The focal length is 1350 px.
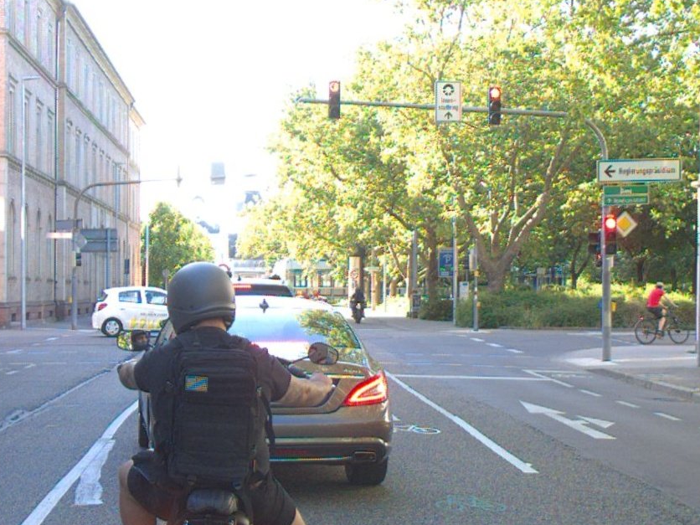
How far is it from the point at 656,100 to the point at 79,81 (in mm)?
27524

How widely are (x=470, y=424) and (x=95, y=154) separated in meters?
59.4

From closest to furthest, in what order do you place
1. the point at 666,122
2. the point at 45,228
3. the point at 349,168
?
the point at 666,122
the point at 45,228
the point at 349,168

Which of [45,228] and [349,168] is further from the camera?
[349,168]

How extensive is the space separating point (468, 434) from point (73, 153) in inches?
2012

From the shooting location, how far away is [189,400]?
16.0 feet

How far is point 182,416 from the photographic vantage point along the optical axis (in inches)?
193

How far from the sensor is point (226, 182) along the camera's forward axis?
51.8 metres

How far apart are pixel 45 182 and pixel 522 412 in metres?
42.1

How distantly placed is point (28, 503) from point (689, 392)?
47.6 feet

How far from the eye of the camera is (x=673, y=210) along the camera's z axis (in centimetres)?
6390

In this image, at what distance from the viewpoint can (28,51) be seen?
174ft

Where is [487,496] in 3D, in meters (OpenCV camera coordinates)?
(1.02, 1.67, 10.11)

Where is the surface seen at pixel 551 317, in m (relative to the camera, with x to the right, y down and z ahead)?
(7.88, 2.07, 53.51)

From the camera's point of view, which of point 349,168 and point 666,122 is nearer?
point 666,122

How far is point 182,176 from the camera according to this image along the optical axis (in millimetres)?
51952

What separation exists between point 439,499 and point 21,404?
960 cm

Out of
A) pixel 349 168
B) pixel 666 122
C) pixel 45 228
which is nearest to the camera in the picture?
pixel 666 122

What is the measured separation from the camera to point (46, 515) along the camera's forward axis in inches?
360

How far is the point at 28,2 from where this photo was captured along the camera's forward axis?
5315cm

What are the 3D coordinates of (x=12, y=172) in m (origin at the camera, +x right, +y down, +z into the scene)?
(-12.37, -3.16, 49.06)

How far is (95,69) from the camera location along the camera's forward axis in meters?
72.2
